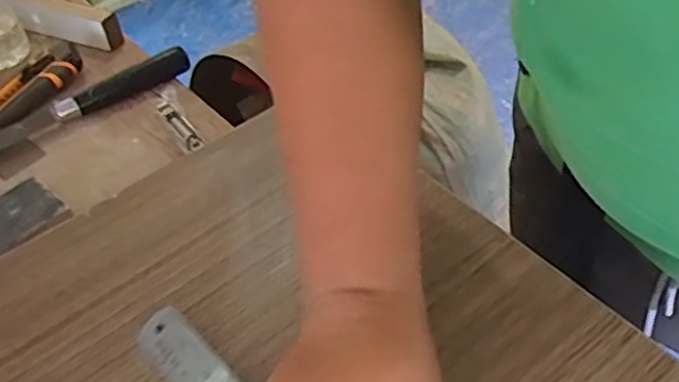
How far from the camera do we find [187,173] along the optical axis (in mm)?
488

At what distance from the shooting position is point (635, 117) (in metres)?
0.25

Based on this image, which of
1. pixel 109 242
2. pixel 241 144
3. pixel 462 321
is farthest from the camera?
pixel 241 144

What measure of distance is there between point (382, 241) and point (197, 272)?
149 millimetres

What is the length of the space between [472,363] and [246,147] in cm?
23.5

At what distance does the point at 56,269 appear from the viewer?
43.5cm

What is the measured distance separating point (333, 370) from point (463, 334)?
0.367ft

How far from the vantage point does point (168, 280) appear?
0.42 m

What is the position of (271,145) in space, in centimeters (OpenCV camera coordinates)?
(-5.0, -3.4, 49.7)

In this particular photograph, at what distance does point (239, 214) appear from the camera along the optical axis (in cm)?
45.5

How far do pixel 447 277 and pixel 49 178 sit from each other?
1.128 ft

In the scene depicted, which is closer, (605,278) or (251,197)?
(251,197)

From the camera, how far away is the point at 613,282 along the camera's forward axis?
51.3 cm

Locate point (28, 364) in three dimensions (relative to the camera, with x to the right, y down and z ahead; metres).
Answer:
(-0.183, 0.102, 0.389)

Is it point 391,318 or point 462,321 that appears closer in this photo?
point 391,318

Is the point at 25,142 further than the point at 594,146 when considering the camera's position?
Yes

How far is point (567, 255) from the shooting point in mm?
542

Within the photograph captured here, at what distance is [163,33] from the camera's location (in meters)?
2.11

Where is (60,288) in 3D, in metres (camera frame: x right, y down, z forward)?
(-0.179, 0.063, 0.426)

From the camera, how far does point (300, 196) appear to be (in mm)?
347

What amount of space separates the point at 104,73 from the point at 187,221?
266 millimetres

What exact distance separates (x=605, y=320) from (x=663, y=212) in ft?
0.28

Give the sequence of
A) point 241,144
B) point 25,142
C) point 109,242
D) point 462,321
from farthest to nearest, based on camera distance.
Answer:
point 25,142
point 241,144
point 109,242
point 462,321
